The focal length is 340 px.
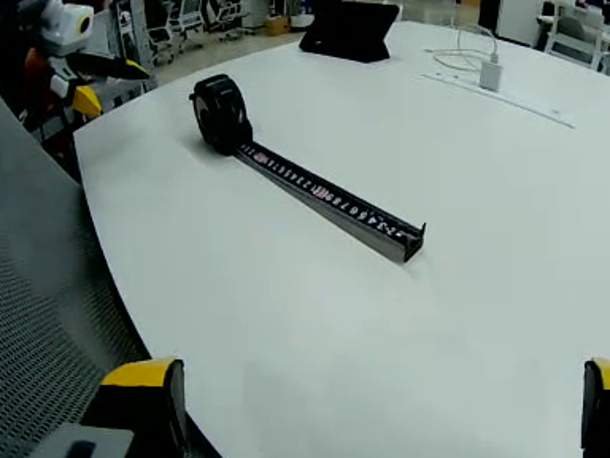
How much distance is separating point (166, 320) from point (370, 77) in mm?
528

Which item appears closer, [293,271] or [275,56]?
[293,271]

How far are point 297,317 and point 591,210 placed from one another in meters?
0.309

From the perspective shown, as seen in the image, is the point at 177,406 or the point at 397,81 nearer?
the point at 177,406

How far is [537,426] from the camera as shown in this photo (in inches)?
5.41

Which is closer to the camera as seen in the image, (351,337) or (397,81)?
(351,337)

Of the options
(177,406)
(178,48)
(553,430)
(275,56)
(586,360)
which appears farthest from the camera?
(178,48)

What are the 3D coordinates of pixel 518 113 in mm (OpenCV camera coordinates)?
(327, -181, 428)

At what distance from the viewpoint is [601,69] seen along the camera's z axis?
1879 millimetres

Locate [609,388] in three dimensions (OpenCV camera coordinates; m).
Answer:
(0.088, 0.052, 0.062)

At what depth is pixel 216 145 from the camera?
391 millimetres

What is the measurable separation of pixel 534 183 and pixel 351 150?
0.685 ft

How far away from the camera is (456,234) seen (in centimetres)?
26.0

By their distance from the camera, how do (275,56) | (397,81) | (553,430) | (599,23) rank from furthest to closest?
(599,23)
(275,56)
(397,81)
(553,430)

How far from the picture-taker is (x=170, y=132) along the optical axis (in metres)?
0.470

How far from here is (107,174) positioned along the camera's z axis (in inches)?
16.13

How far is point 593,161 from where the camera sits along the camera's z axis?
0.318 meters

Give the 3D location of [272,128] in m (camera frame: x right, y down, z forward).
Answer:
(-0.046, -0.132, 0.434)

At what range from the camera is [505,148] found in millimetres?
352

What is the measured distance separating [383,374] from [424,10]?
19.346ft

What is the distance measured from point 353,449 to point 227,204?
242 millimetres

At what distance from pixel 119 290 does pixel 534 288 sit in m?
0.335

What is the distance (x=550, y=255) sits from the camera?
0.226m
